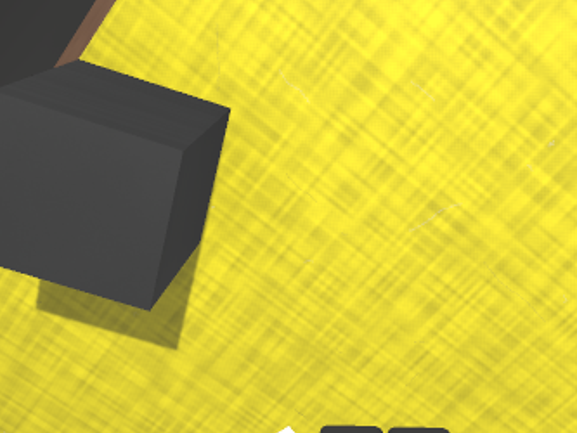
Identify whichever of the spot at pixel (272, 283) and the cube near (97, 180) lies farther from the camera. spot at pixel (272, 283)
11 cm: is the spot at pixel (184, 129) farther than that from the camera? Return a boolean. True
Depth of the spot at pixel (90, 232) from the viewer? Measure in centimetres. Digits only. 19.5
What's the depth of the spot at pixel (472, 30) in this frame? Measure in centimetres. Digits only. 20.4
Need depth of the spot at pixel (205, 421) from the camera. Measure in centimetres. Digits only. 27.1
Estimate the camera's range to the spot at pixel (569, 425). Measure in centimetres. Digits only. 24.6
